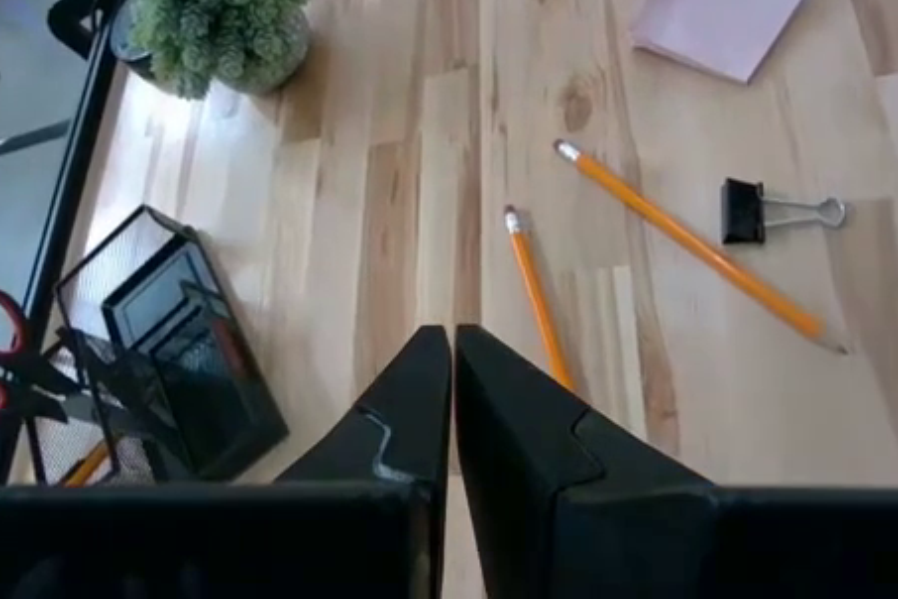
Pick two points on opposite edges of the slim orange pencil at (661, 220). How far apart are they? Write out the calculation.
Actual span ≈ 19.0 cm
Endpoints: (553, 144), (847, 351)
Span in the image = √((847 - 553)² + (351 - 144)²) = 360 px
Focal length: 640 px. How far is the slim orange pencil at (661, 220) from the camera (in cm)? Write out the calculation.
Depth = focal length · actual span / span in the image = 640 · 19.0 / 360 = 33.8 cm
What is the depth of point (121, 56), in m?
0.627
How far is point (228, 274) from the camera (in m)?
0.492
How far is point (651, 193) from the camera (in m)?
0.368
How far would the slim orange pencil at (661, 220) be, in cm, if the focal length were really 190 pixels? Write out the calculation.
Depth = focal length · actual span / span in the image = 190 · 19.0 / 360 = 10.0 cm
